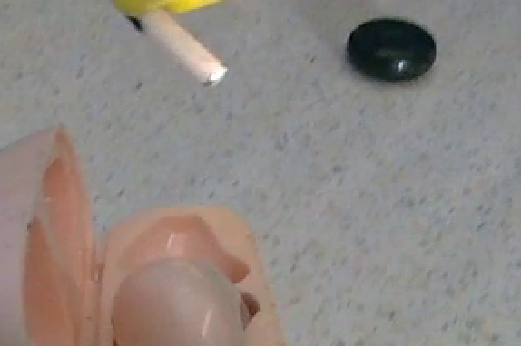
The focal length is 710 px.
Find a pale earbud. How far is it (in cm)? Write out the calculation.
Pixel: (178, 312)
Endpoints: (113, 336), (244, 336)
Apparent size = 244 - 113 = 131 px
Physical size ≈ 1.3 cm
Distance from the camera = focal length * physical size / apparent size = 710 * 1.3 / 131 = 7.0 cm
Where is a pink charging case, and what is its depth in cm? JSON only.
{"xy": [8, 285], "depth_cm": 5.9}
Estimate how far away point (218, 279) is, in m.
0.070
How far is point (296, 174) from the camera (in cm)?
33.2
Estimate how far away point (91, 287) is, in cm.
8.3
